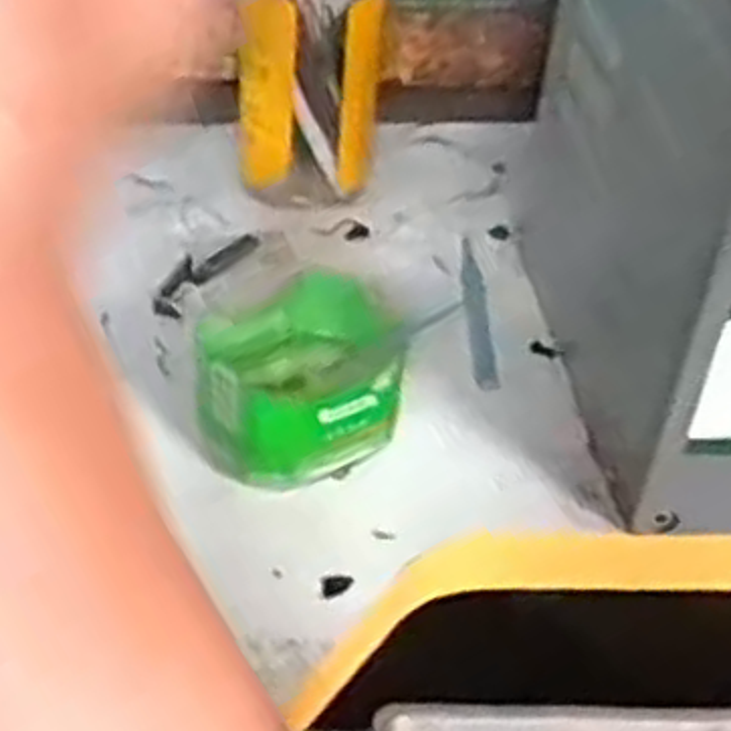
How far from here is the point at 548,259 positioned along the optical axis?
29.09 inches

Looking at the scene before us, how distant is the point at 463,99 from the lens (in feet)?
3.753

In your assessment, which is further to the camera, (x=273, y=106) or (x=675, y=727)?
(x=675, y=727)

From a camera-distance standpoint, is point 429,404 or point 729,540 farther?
point 429,404

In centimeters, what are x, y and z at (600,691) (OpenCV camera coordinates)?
(19.9, 27.9, 108.3)

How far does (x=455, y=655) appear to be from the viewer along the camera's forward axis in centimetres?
106.3

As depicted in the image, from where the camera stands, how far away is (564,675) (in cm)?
107.1

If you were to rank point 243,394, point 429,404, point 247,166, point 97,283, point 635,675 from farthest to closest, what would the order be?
point 635,675, point 247,166, point 97,283, point 429,404, point 243,394

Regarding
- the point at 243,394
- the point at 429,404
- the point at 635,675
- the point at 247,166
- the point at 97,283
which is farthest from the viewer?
the point at 635,675

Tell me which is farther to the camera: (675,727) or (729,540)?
(675,727)

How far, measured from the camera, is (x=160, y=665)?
316mm

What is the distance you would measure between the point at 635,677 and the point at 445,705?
159mm

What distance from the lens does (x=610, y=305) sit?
0.630 metres

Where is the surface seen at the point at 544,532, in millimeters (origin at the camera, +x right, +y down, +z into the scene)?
(84, 80, 605)

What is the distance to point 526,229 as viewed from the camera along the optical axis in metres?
0.782

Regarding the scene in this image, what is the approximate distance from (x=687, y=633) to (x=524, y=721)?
163mm

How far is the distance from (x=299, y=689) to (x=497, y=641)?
1.840 feet

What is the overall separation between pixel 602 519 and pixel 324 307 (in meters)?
0.169

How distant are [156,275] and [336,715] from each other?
1.618 ft

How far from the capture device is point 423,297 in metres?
0.744

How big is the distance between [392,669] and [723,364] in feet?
1.994

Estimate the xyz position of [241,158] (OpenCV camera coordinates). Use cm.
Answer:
(-8.3, -13.6, 83.5)

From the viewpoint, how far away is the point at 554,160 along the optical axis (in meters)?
0.734
